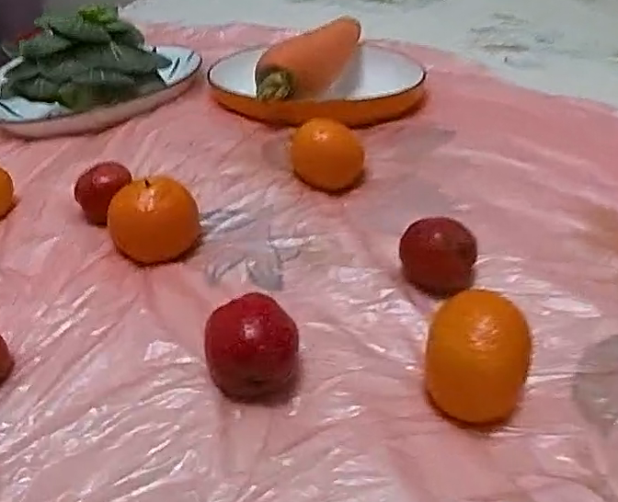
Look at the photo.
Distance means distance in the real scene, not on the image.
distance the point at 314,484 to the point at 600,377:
0.125 m.
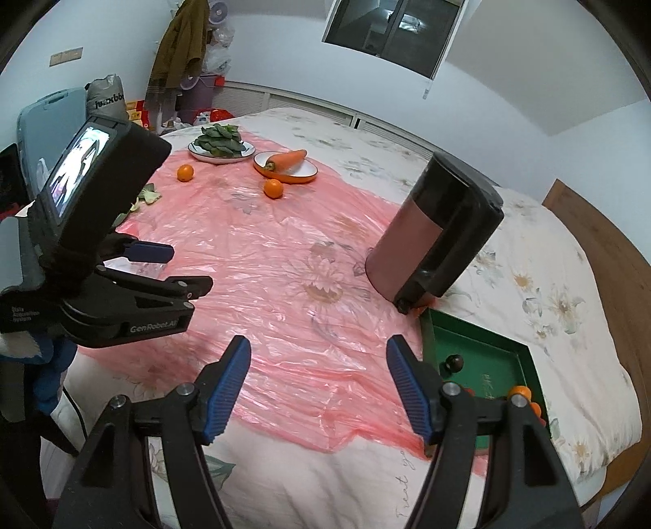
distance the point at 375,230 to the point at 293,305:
0.289 m.
